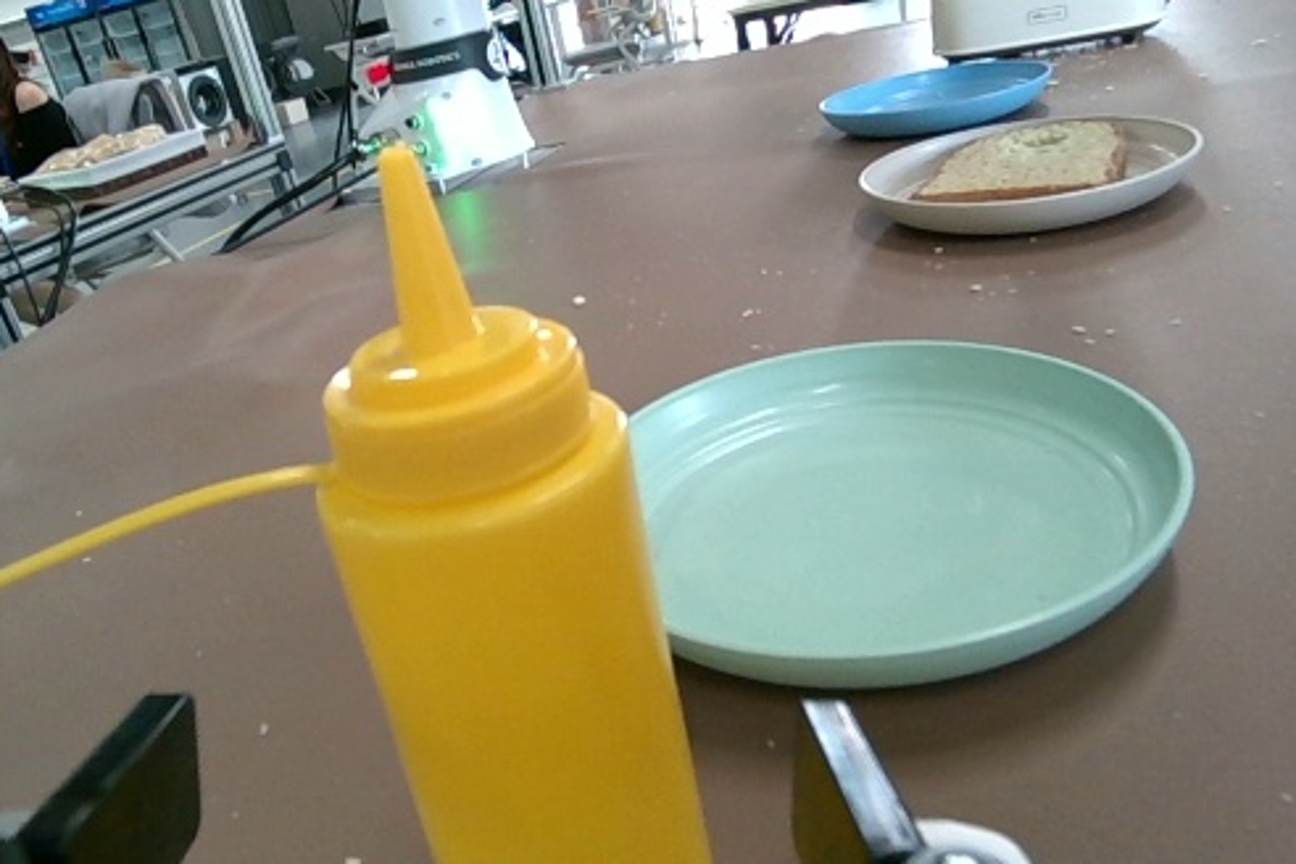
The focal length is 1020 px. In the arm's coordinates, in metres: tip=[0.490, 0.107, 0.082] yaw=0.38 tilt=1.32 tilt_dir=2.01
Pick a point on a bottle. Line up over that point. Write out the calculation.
Bottle: at (480, 517)
Where the gripper would land: (505, 723)
Error right in the picture ~ 0.010 m, after correcting for the viewing angle (in raw pixels, the point is left of the landing spot)
Error up in the picture ~ -0.016 m, after correcting for the viewing angle (in raw pixels, the point is above the landing spot)
Picture right, in the arm's axes = (cos(yaw), sin(yaw)) = (cos(0.38), sin(0.38)) = (0.929, 0.371)
Picture up, in the arm's axes = (-sin(yaw), cos(yaw)) = (-0.371, 0.929)
Move = error right * picture right + error up * picture up = 0.010 * (0.929, 0.371) + (-0.016) * (-0.371, 0.929) = (0.015, -0.011) m
New position = tip + move = (0.490, 0.107) + (0.015, -0.011) = (0.505, 0.096) m
Distance to move = sqrt(0.015**2 + (-0.011)**2) = 0.019 m
Lined up to begin with (within 0.02 m)? 0.019 < 0.02, so yes
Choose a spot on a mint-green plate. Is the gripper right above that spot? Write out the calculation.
Mint-green plate: at (873, 512)
Where the gripper would land: (505, 723)
Error right in the picture ~ 0.098 m
Error up in the picture ~ 0.172 m
Picture right, in the arm's axes = (cos(yaw), sin(yaw)) = (cos(0.38), sin(0.38)) = (0.929, 0.371)
Picture up, in the arm's axes = (-sin(yaw), cos(yaw)) = (-0.371, 0.929)
Move = error right * picture right + error up * picture up = 0.098 * (0.929, 0.371) + 0.172 * (-0.371, 0.929) = (0.027, 0.196) m
New position = tip + move = (0.490, 0.107) + (0.027, 0.196) = (0.517, 0.303) m
Distance to move = sqrt(0.027**2 + 0.196**2) = 0.198 m
Lined up (within 0.02 m)? 0.198 >= 0.02, so no
